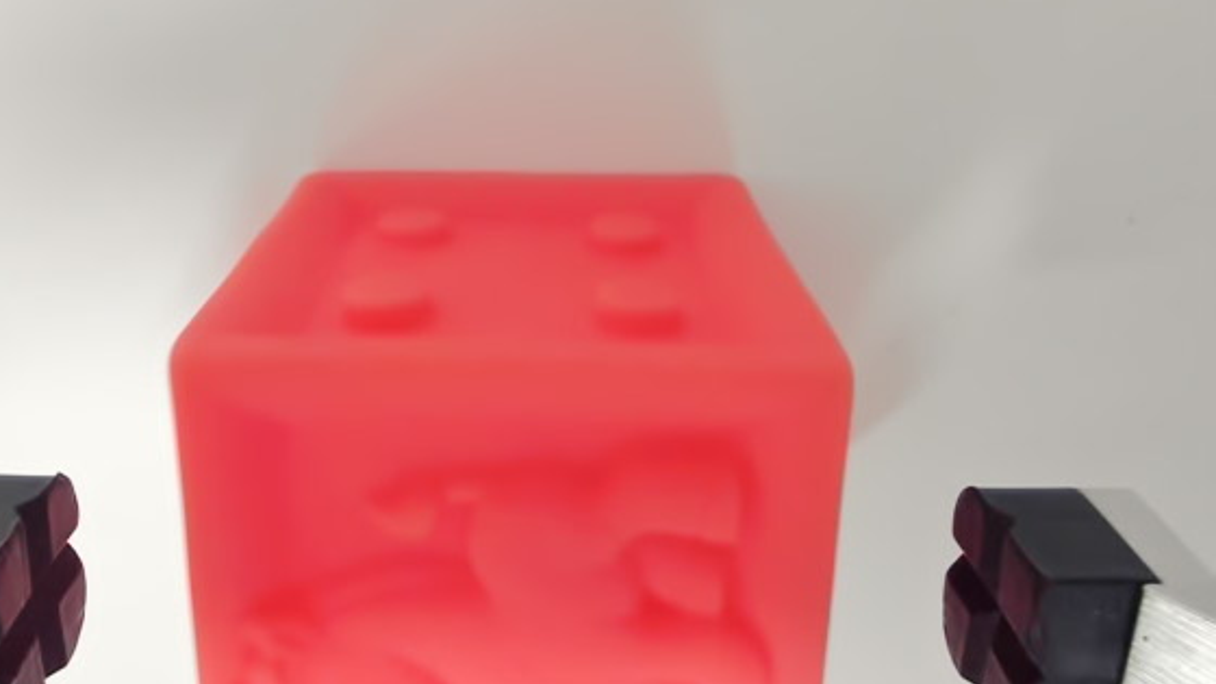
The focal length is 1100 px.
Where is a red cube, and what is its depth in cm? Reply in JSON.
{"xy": [513, 424], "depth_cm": 9.0}
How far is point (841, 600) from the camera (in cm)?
15.1
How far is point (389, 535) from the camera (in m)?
0.092
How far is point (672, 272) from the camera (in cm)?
10.9
